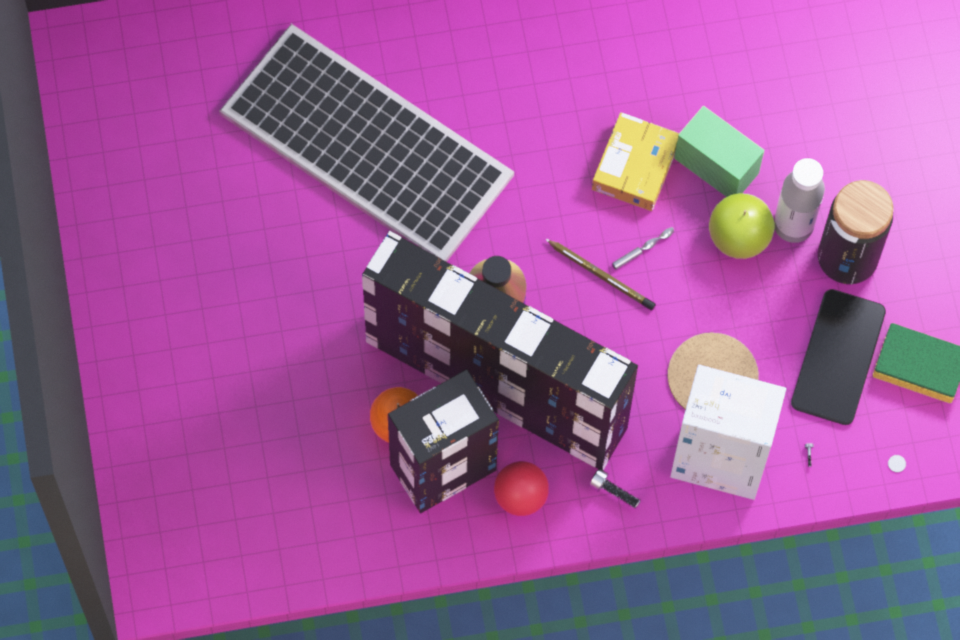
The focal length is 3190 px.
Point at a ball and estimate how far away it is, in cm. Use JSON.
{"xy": [521, 488], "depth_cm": 327.0}
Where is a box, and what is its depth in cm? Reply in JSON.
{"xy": [443, 441], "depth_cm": 316.9}
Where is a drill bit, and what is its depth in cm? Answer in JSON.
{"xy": [639, 250], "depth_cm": 341.4}
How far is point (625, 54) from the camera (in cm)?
350.5
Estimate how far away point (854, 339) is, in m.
3.382
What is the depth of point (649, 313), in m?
3.399
